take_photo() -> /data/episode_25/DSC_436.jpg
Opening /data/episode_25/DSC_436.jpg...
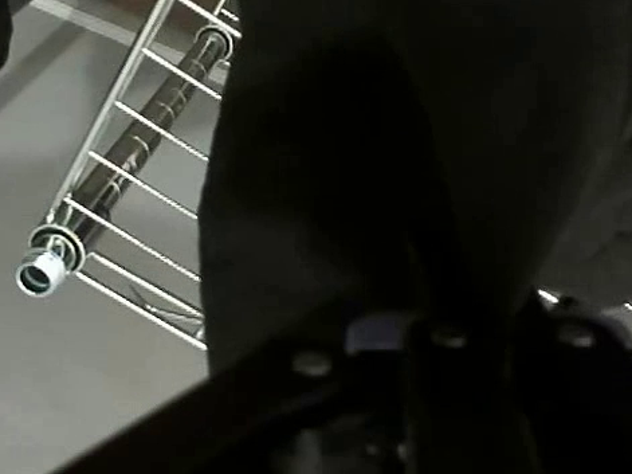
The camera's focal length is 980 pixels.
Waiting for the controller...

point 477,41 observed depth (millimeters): 143
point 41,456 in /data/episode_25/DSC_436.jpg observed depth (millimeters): 782
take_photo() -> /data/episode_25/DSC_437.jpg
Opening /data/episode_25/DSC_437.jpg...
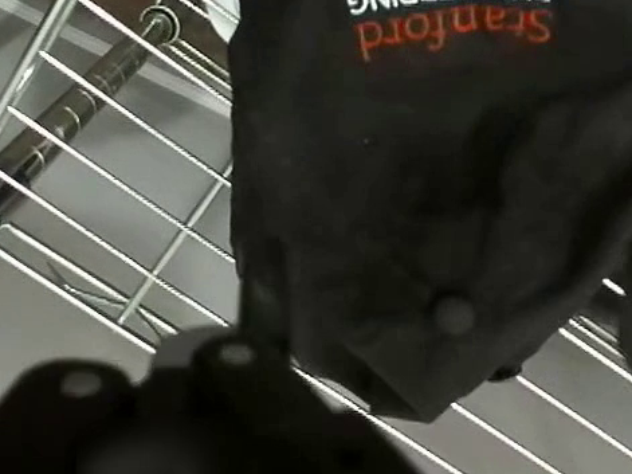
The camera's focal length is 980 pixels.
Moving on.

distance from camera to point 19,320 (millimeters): 868
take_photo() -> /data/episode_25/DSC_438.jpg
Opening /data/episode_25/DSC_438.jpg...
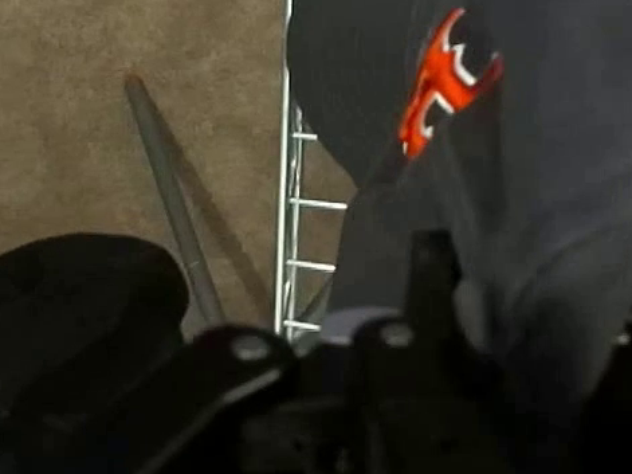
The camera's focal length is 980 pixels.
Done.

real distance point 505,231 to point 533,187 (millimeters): 7
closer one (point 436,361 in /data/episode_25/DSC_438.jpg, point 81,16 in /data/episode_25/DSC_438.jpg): point 436,361 in /data/episode_25/DSC_438.jpg
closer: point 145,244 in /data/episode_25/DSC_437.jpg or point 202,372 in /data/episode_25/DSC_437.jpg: point 202,372 in /data/episode_25/DSC_437.jpg
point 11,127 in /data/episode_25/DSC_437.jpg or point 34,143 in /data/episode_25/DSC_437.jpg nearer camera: point 34,143 in /data/episode_25/DSC_437.jpg
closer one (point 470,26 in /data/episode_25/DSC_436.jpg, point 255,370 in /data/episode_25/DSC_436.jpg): point 255,370 in /data/episode_25/DSC_436.jpg
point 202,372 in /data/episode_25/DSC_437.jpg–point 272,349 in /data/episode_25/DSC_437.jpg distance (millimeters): 10
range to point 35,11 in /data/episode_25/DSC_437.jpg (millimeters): 1349
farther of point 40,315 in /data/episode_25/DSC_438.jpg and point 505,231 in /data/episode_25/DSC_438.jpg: point 40,315 in /data/episode_25/DSC_438.jpg
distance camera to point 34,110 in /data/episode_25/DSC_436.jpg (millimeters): 1169
